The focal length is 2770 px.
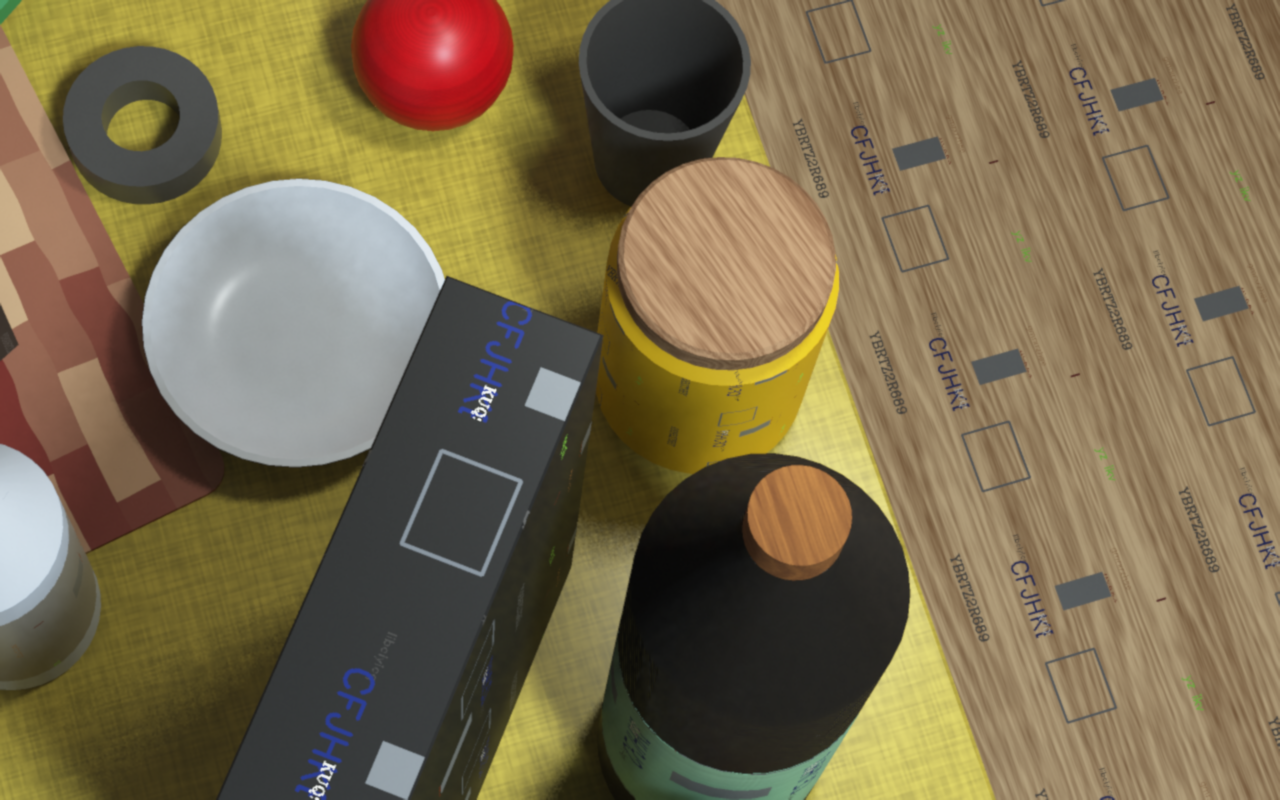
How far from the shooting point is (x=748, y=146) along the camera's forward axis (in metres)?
1.172

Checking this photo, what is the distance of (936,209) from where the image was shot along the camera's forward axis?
220.1 centimetres

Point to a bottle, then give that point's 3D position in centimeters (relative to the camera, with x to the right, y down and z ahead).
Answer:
(750,632), at (3.3, 6.9, 82.8)

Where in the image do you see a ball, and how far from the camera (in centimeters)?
(432, 59), 110.8 centimeters

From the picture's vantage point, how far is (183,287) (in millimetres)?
1118

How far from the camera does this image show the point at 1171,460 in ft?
7.034

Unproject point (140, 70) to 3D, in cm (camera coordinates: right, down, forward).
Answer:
(-20.6, -13.6, 114.5)

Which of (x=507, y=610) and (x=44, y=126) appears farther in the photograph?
(x=44, y=126)

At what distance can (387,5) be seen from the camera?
1.116m

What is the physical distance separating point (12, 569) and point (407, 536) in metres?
0.204

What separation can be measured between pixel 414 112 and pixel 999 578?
1.077 m

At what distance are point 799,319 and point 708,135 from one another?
0.359 feet

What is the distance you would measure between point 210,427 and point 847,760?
0.928 ft

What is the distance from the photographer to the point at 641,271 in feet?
3.299

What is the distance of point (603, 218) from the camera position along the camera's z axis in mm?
1157

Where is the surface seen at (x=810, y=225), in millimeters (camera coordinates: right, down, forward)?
(62, -64, 1015)

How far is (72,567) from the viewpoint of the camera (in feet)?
3.320

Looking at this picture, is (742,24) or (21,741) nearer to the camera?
(21,741)

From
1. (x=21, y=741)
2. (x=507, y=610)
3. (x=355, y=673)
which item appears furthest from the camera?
(x=21, y=741)
